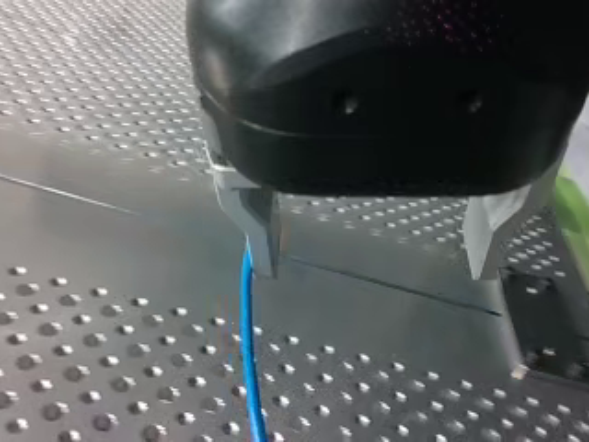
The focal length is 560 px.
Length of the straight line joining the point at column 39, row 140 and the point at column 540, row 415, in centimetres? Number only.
34.9
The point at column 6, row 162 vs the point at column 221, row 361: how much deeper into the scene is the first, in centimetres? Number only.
8.1
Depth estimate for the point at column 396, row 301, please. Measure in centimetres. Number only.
34.2
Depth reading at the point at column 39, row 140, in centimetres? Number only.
37.9
